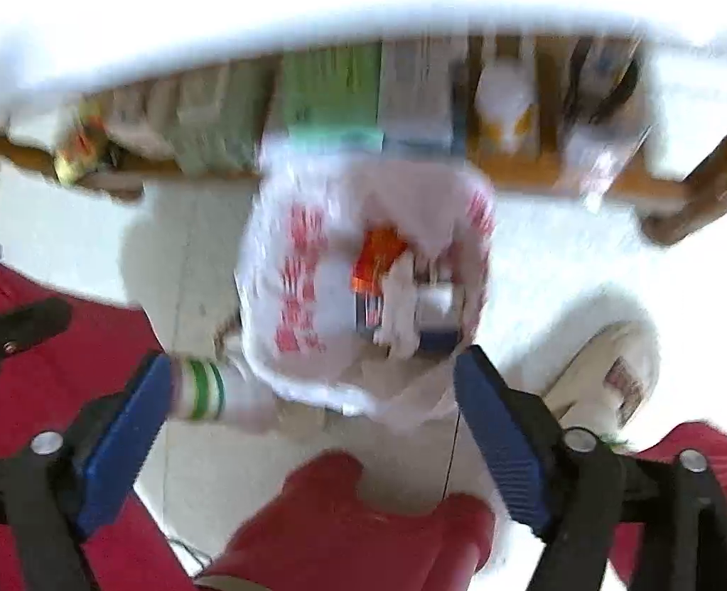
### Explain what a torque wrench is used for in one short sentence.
A torque wrench is used to tighten a bolt or nut to a set torque.

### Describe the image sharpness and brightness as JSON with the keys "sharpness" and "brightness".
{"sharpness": "blurry", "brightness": "bright"}

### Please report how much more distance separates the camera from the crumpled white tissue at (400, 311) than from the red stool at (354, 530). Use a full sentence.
The depth offset of the crumpled white tissue at (400, 311) relative to the red stool at (354, 530) is 107mm.

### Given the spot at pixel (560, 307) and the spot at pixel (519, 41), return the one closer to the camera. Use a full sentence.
Of the spot at pixel (560, 307) and the spot at pixel (519, 41), the shallower in depth is the spot at pixel (519, 41).

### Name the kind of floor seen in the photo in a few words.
A pale tiled floor

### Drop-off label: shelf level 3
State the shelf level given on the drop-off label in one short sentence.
The drop-off label gives shelf level 3.

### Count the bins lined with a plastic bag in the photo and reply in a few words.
One bin

